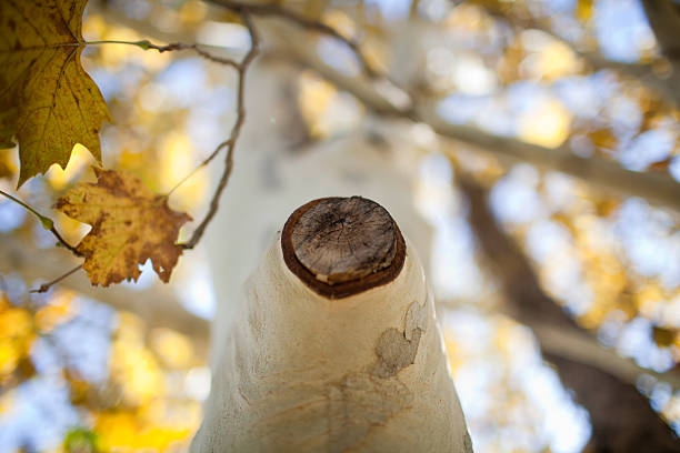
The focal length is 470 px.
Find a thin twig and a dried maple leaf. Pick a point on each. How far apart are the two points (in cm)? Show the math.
Thin twig: pixel (235, 131), depth ≈ 37.0 cm
Dried maple leaf: pixel (123, 228), depth ≈ 36.0 cm
Difference in the image plane ≈ 11.1 cm
Depth difference = 37.0 - 36.0 = 1.0 cm
Straight-line distance = sqrt(difference in the image plane^2 + depth difference^2) = sqrt(11.1^2 + 1.0^2) = 11.1 cm
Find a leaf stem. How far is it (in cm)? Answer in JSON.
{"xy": [55, 281], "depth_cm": 30.9}
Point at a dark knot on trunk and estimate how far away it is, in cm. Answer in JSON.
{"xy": [342, 245], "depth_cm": 26.3}
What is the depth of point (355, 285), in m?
0.26
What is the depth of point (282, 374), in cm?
27.9
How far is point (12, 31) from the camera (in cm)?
29.0
